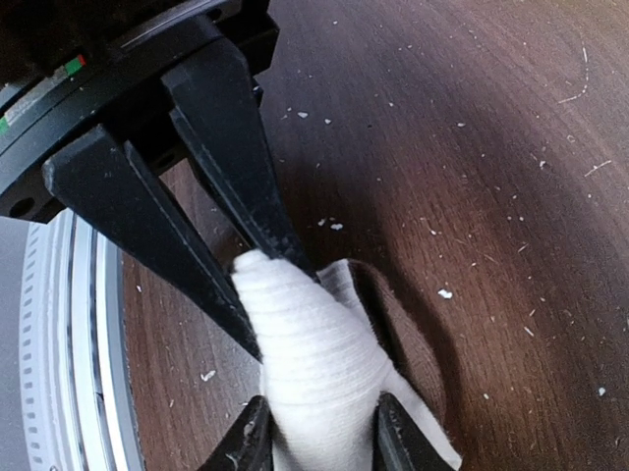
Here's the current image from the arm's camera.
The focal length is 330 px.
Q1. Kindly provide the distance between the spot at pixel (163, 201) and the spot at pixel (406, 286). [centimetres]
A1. roughly 8.6 cm

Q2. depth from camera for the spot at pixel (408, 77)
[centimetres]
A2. roughly 15.1 cm

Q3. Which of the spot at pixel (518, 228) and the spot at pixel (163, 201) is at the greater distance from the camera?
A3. the spot at pixel (518, 228)

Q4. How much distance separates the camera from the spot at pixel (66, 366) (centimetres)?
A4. roughly 15.7 cm

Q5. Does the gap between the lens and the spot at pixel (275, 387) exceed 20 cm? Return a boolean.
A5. false

